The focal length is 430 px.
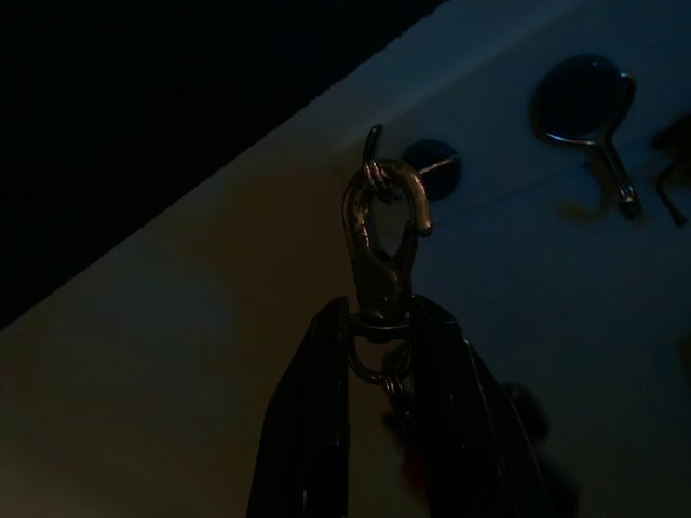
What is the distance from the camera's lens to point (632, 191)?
0.369ft

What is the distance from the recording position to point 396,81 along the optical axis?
11.8 cm

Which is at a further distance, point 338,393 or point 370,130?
point 370,130

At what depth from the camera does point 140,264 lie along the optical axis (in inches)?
7.63

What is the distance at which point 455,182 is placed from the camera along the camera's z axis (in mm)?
128

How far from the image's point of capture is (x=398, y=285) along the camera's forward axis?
0.101 meters

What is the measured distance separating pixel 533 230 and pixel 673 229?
3.5cm

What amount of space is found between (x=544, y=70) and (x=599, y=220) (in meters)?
0.046

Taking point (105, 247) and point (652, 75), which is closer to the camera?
point (652, 75)

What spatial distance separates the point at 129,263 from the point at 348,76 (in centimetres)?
13.6

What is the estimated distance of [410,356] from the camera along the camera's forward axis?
0.099 meters

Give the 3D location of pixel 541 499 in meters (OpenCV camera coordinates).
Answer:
(0.029, 0.035, 0.063)

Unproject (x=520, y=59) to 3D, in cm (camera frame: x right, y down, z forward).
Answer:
(4.3, -4.9, 10.5)

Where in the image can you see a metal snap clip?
(382, 233)

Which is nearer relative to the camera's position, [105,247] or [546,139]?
[546,139]

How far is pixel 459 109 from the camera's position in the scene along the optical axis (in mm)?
116

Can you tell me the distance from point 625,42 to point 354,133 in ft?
0.230

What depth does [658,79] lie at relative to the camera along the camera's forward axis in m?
0.098
